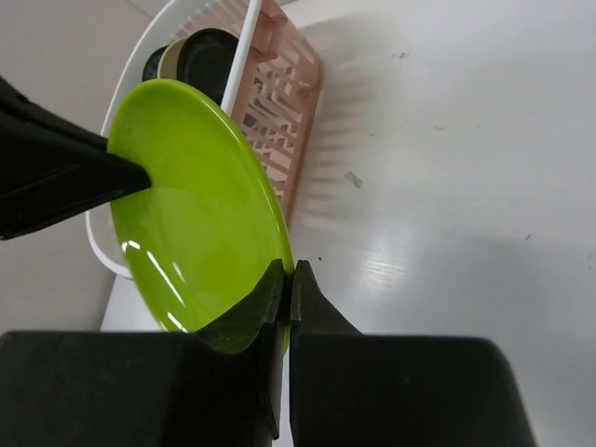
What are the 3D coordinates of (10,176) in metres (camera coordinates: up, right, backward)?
(0.024, -0.158, -0.193)

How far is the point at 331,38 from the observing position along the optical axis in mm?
544

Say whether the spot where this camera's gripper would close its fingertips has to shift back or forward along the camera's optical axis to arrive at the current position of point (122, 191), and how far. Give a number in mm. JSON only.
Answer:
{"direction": "forward", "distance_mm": 61}

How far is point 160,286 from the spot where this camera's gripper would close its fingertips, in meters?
0.115

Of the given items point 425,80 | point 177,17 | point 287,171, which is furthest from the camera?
point 177,17

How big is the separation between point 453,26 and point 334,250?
0.297 m

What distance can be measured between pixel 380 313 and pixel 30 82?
0.723m

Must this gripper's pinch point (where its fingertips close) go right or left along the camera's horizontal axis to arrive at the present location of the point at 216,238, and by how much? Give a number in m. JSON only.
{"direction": "left", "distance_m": 0.042}

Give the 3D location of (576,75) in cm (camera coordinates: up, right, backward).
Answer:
(13.3, 24.9, -33.2)

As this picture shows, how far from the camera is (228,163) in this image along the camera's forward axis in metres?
0.171

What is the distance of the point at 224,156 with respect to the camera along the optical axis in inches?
6.72

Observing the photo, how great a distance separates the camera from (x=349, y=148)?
0.473 m

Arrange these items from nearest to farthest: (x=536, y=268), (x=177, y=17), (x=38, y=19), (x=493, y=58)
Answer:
(x=536, y=268) < (x=493, y=58) < (x=177, y=17) < (x=38, y=19)

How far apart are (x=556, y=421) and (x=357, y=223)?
25.8cm

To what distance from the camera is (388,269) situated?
400 mm

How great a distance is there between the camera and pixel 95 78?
731 mm

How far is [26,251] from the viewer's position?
677 mm

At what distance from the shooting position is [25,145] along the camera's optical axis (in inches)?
7.38

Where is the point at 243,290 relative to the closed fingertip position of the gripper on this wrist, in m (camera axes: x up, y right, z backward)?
(-0.016, -0.026, -0.038)

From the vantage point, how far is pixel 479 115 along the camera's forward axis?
0.379 meters

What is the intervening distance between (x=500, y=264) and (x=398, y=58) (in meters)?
0.283

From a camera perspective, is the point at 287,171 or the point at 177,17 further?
the point at 177,17

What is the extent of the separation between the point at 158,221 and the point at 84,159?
0.051m

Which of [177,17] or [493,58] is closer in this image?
[493,58]

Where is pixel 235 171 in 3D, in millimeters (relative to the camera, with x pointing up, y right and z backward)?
(23, -33, -171)

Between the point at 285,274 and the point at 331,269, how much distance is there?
1.068 feet

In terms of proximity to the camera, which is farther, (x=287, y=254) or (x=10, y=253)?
(x=10, y=253)
